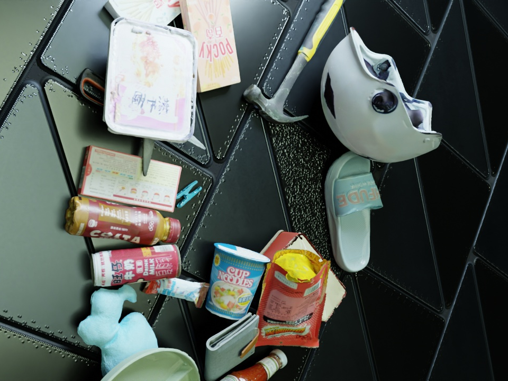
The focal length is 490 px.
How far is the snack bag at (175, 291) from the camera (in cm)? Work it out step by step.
Opposite edges: (145, 283), (204, 299)
Real size ~ 10.1 cm
Apparent size = sqrt((204 - 145)**2 + (299 - 283)**2) = 61 px
Depth = focal length * real size / apparent size = 490 * 10.1 / 61 = 81.1 cm
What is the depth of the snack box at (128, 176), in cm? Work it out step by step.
Opposite edges: (81, 170), (178, 189)
Real size ~ 15.5 cm
Apparent size = sqrt((178 - 81)**2 + (189 - 170)**2) = 99 px
Depth = focal length * real size / apparent size = 490 * 15.5 / 99 = 76.7 cm
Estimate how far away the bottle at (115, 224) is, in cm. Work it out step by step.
Opposite edges: (65, 213), (181, 231)
Real size ~ 18.0 cm
Apparent size = sqrt((181 - 65)**2 + (231 - 213)**2) = 117 px
Depth = focal length * real size / apparent size = 490 * 18.0 / 117 = 75.4 cm
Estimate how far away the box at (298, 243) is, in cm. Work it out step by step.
Opposite edges: (274, 235), (338, 306)
Real size ~ 17.6 cm
Apparent size = sqrt((338 - 274)**2 + (306 - 235)**2) = 96 px
Depth = focal length * real size / apparent size = 490 * 17.6 / 96 = 89.8 cm
